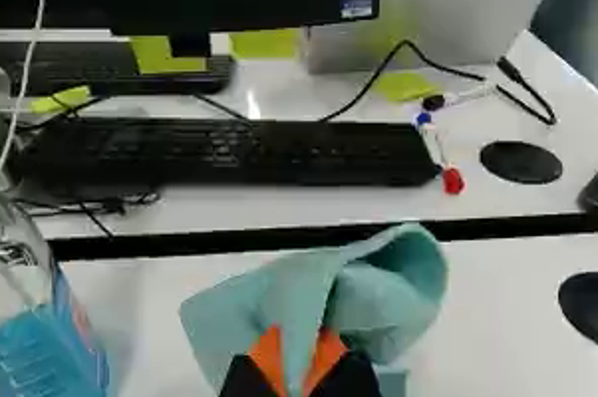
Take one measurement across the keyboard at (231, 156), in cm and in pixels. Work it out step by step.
True size ≈ 43.2 cm
Edges: (18, 156), (430, 156)
Apparent size = 430 - 18 = 412 px
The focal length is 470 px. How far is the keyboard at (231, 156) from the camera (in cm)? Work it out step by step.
Depth = focal length · true size / apparent size = 470 · 43.2 / 412 = 49.3 cm
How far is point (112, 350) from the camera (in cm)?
36.5
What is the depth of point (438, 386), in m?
0.344
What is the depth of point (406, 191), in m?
0.509
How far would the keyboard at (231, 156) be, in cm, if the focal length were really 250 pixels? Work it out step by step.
Depth = focal length · true size / apparent size = 250 · 43.2 / 412 = 26.2 cm
